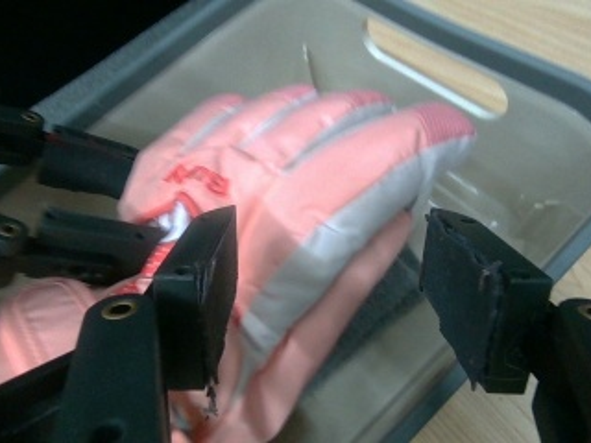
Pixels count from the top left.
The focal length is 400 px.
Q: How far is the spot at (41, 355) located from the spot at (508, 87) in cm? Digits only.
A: 18.4
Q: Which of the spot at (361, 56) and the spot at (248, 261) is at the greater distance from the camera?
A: spot at (361, 56)
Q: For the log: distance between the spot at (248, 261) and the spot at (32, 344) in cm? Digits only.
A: 5.7
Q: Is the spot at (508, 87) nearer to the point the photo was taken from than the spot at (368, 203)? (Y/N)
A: N
